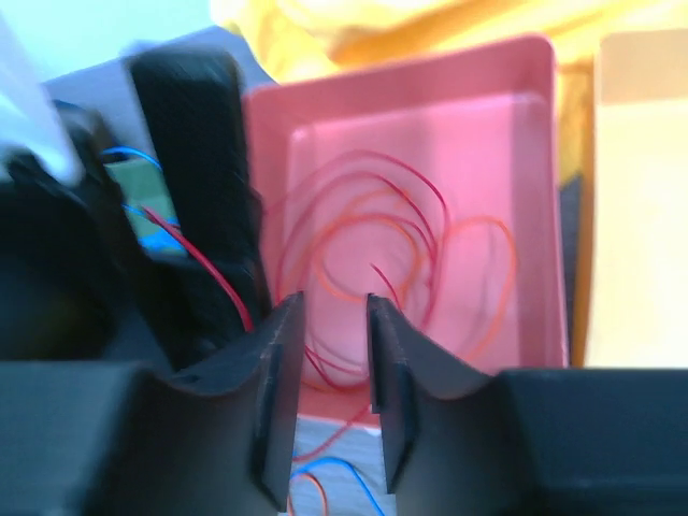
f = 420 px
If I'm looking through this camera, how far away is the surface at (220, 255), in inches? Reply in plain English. The surface at (220, 255) is at a depth of 4.6 inches.
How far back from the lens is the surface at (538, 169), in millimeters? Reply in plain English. The camera sees the surface at (538, 169) at a depth of 245 millimeters.
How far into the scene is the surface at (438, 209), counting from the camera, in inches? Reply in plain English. Seen from the camera, the surface at (438, 209) lies at a depth of 10.6 inches.
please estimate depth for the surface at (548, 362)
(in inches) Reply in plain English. The z-distance from the camera to the surface at (548, 362) is 8.9 inches.
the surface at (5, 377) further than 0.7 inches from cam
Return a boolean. True
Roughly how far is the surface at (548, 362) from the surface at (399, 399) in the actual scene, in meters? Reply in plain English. The surface at (548, 362) and the surface at (399, 399) are 0.186 meters apart.
